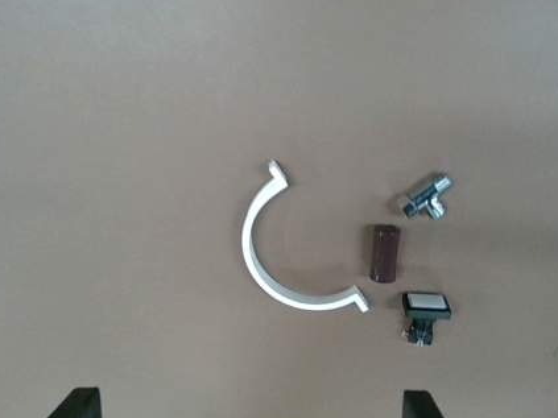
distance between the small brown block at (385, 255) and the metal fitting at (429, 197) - 8 cm
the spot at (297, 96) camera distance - 54 cm
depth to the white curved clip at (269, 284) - 58 cm
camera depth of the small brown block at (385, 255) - 56 cm
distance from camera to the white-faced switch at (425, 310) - 56 cm
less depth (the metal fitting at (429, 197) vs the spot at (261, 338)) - the metal fitting at (429, 197)
